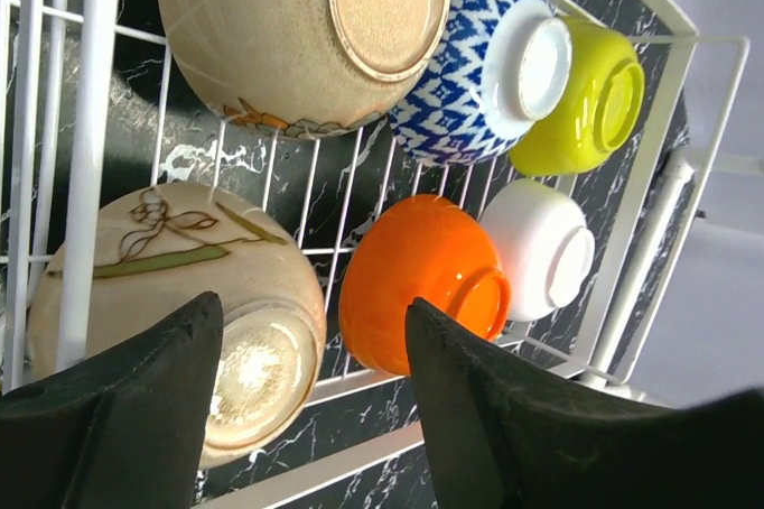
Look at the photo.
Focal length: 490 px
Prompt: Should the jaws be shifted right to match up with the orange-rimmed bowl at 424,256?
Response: Yes

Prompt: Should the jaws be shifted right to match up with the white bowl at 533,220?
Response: Yes

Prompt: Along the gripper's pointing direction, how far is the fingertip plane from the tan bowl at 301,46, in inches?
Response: Looking down the gripper's axis, the fingertips are behind the tan bowl at 301,46 by 2.6 in.

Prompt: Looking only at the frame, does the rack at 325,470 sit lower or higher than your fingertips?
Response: The rack at 325,470 is lower in the frame.

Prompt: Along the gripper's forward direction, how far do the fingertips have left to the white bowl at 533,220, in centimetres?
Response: Counting only the direction the gripper points, the white bowl at 533,220 is ahead of the jaw tips by 14.1 cm.

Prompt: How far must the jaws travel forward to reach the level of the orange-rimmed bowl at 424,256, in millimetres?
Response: Only counting the approach direction, the orange-rimmed bowl at 424,256 is forward of the fingertip plane by 80 mm.

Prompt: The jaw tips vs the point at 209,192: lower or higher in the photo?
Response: The jaw tips are lower in the photo.

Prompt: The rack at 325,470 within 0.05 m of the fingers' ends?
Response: No

